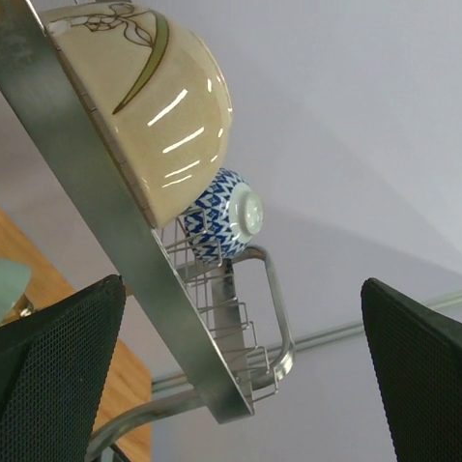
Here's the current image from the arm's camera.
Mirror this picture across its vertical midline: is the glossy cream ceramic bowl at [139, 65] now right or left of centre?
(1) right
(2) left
(1) right
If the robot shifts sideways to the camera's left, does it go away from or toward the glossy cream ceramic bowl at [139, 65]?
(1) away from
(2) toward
(2) toward
